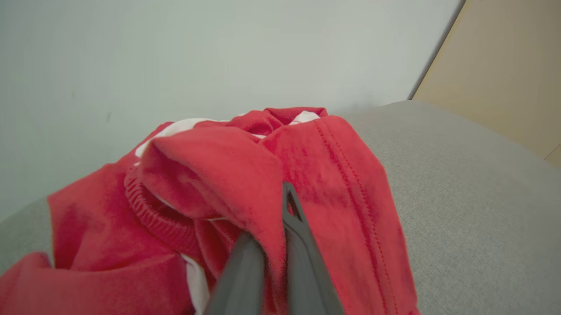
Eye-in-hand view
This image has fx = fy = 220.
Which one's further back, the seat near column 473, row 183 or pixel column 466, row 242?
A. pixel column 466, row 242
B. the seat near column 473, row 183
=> B
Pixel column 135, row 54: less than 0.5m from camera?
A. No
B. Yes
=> B
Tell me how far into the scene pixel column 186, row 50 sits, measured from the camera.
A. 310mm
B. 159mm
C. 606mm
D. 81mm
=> A
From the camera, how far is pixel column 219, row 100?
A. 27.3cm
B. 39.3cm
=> B
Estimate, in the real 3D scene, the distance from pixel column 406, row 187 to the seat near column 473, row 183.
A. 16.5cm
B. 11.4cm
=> B
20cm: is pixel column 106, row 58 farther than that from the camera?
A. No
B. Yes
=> B
